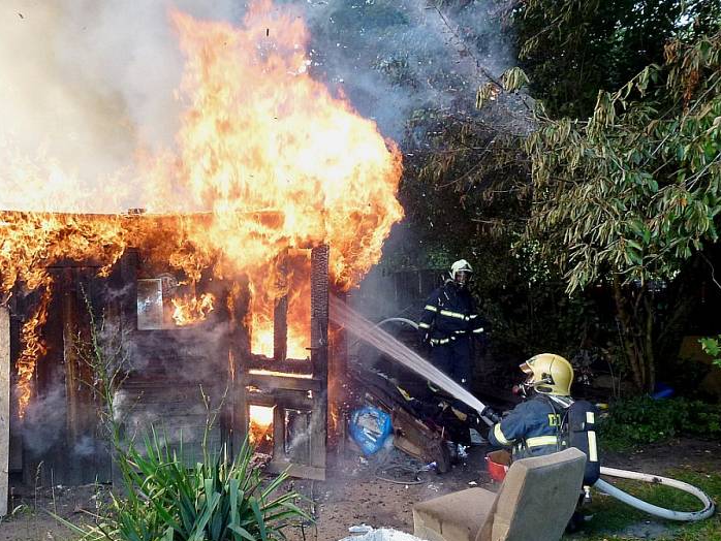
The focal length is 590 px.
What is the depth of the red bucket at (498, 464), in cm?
523.8
